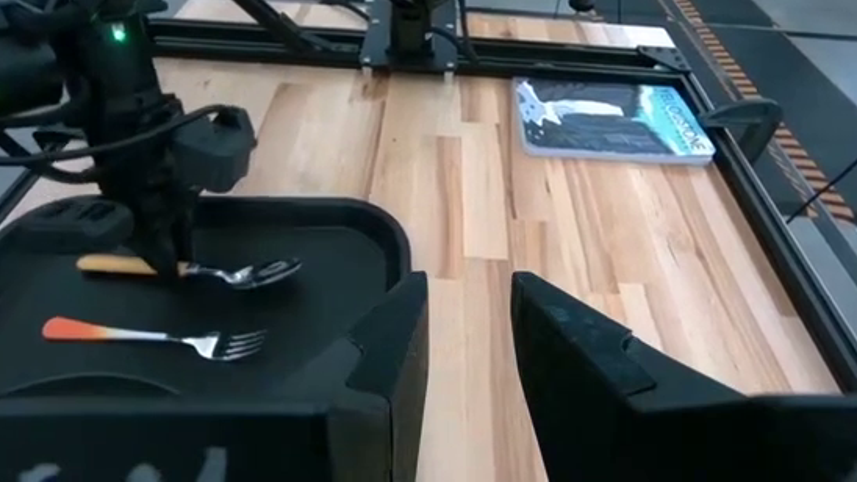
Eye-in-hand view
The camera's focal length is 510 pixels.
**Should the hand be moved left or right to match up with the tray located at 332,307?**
Left

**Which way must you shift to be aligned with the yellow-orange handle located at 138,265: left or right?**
Left

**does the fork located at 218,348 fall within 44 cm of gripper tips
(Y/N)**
Y

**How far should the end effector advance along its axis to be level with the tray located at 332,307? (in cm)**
26.1 cm

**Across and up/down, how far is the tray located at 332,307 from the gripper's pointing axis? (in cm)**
8.9 cm left / 16.8 cm down

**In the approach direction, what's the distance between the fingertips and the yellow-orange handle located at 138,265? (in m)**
0.282 m

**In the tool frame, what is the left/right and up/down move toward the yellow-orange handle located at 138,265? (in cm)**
25.5 cm left / 14.1 cm down

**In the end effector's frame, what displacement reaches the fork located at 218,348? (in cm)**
16.9 cm left / 17.9 cm down / 22.1 cm forward

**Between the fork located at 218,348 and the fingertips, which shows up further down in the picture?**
The fork located at 218,348

